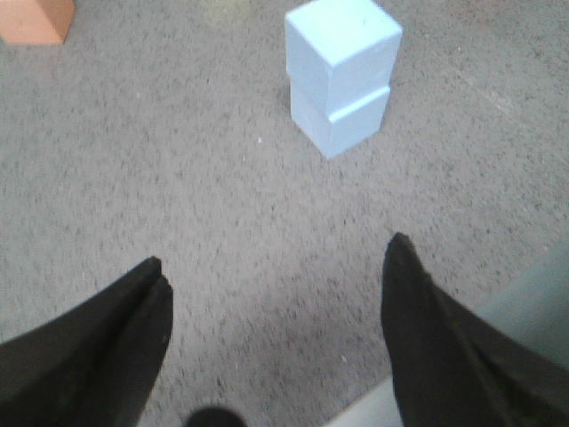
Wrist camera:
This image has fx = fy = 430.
The real-world distance between the spot at pixel (243,414) and the spot at pixel (244,169) is approximately 195 millimeters.
Comparing the spot at pixel (300,278) and the spot at pixel (76,324), the more distant object is the spot at pixel (300,278).
Measured from the camera, the spot at pixel (244,169) is 391 millimeters away.
Along the camera's viewing axis, the spot at pixel (243,414) is 298 millimeters out.
Seen from the camera, the spot at pixel (4,317) lies at a depth of 334 millimeters.
The spot at pixel (368,223) sits 362 millimeters from the camera.
